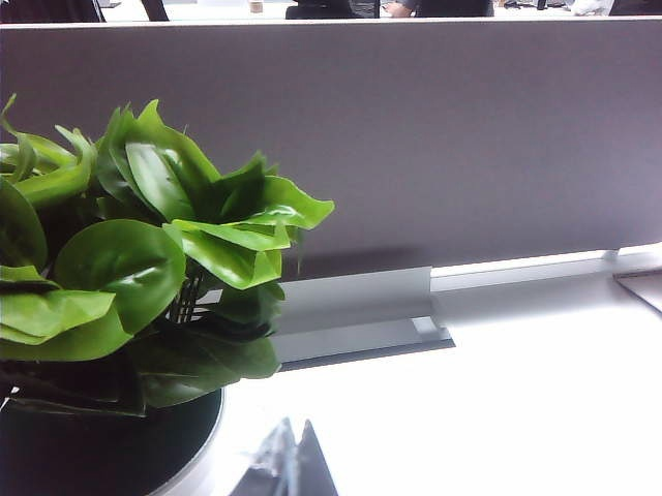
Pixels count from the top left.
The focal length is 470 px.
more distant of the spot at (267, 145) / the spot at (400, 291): The spot at (400, 291).
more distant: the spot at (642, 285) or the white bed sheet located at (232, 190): No white bed sheet in view.
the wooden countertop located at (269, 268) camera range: No wooden countertop visible.
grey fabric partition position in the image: (434, 133)
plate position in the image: Plate not visible.
